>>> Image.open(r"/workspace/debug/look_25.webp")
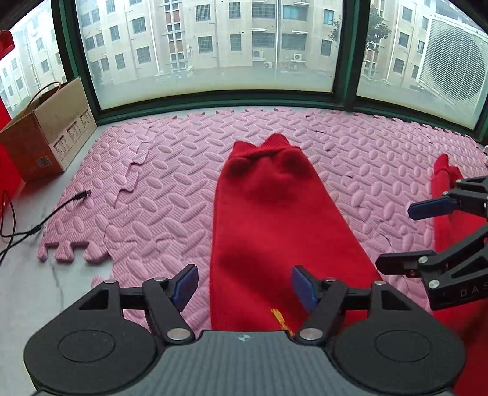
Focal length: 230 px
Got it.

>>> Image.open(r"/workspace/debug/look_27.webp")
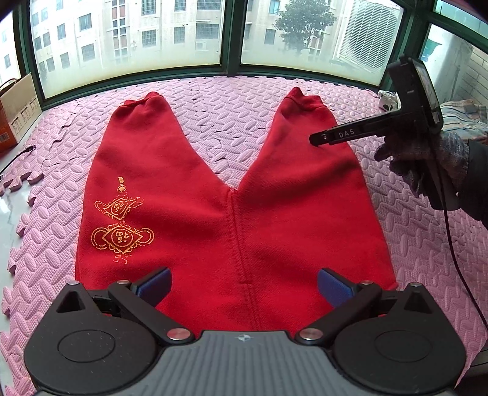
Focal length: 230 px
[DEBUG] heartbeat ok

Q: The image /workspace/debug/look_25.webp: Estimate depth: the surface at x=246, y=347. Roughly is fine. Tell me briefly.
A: Approximately 6 centimeters.
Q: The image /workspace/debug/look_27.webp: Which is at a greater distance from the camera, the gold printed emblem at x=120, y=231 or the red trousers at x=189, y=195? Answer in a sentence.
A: The red trousers are more distant.
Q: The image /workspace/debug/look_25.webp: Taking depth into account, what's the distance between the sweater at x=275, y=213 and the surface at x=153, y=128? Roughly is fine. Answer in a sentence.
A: I'd say 28 centimeters.
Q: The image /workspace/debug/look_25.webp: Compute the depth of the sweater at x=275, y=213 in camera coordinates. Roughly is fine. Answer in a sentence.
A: It's about 22 centimeters away.
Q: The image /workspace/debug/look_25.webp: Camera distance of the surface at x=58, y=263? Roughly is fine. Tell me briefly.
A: Close to 20 centimeters.
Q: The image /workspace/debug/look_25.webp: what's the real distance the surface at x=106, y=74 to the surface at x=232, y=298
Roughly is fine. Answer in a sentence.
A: They're about 54 centimeters apart.
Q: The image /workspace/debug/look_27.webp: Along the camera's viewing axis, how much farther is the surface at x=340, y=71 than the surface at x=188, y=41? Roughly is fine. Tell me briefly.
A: Looks like 16 centimeters.
